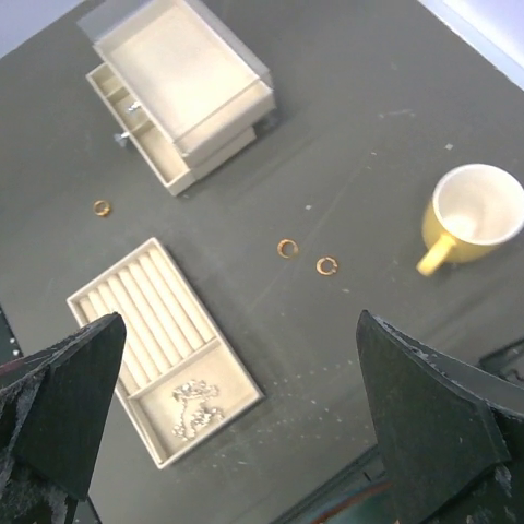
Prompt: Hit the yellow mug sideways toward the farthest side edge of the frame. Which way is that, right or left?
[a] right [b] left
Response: b

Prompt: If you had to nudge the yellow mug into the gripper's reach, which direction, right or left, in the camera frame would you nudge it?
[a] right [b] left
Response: b

